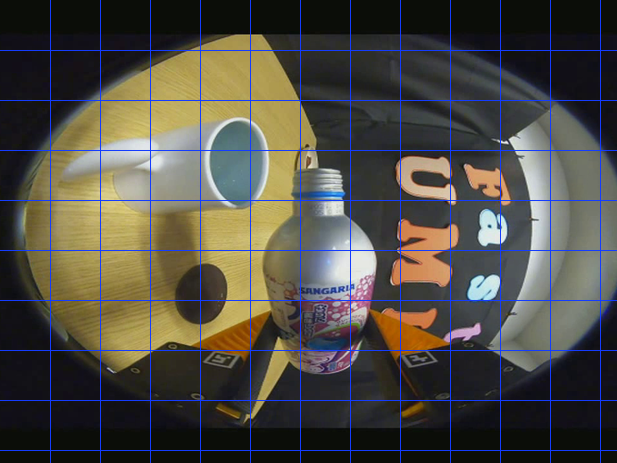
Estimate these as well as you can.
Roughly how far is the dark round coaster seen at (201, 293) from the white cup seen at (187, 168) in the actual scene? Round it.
Straight line: 20 cm.
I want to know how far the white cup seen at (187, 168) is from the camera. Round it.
It's roughly 10 cm from the lens.
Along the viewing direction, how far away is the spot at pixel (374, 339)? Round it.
10 cm, roughly.
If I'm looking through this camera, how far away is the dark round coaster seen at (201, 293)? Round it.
I'd say 23 cm.
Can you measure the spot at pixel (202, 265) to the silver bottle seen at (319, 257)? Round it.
Approximately 20 cm.
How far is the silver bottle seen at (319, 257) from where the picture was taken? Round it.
That's 10 cm.
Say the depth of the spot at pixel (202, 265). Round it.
Roughly 24 cm.
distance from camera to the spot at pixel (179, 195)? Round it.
Somewhere near 12 cm.
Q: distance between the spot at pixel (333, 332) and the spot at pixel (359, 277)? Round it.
They're about 4 cm apart.
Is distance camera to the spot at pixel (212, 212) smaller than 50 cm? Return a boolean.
true
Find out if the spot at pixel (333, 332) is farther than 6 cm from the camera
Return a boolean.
true
